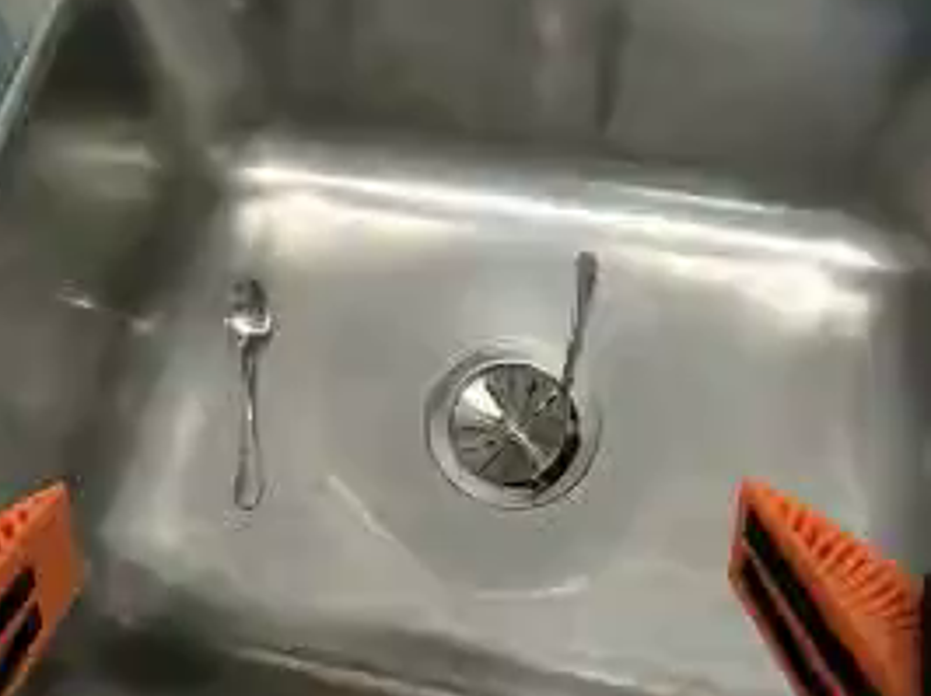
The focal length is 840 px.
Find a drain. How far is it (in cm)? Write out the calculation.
Position in the image: (509, 435)
Edges: (428, 430), (593, 430)
Size in the image = 593 - 428 = 165 px
Real size: about 11.0 cm
Distance = focal length * real size / size in the image = 840 * 11.0 / 165 = 56.0 cm
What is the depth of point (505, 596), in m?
0.522
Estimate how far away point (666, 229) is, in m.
0.591
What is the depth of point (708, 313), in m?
0.577
